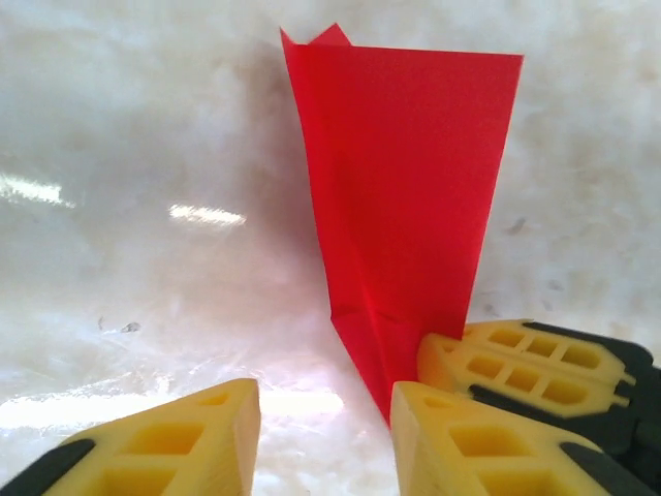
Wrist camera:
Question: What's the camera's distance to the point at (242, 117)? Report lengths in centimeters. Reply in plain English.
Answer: About 15.3 centimeters from the camera.

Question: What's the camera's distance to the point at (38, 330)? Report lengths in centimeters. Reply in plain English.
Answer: About 13.4 centimeters from the camera.

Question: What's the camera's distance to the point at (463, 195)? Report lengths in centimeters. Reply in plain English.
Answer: About 12.9 centimeters from the camera.

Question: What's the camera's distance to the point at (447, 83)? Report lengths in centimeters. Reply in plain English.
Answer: About 11.5 centimeters from the camera.

